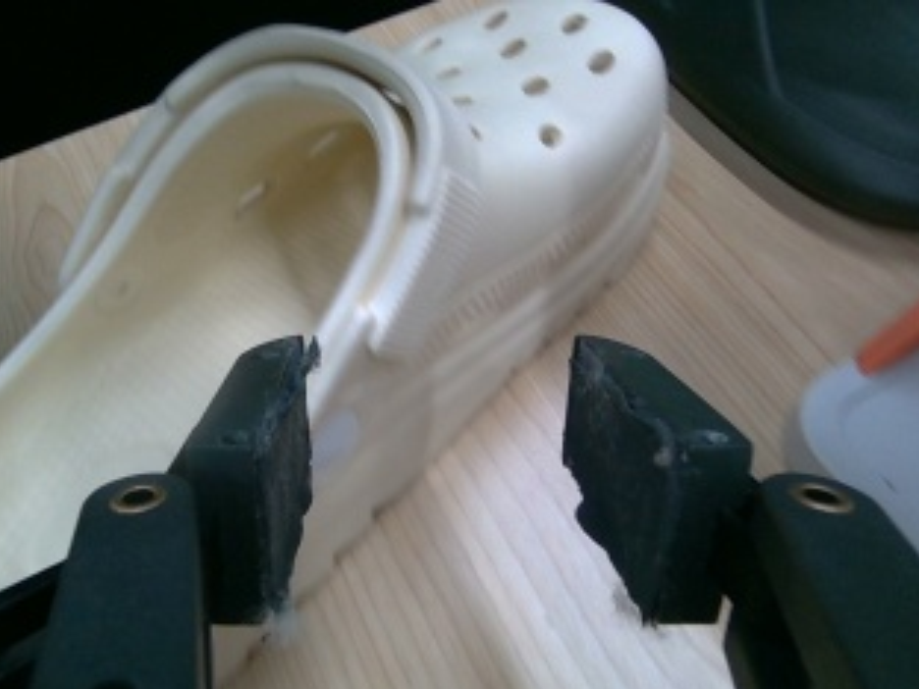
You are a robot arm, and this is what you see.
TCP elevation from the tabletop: 7.5 cm.
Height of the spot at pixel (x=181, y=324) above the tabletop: 3.6 cm.
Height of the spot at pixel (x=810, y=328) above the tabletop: 0.0 cm.
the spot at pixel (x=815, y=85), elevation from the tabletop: 2.5 cm.
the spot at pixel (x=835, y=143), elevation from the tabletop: 2.2 cm.
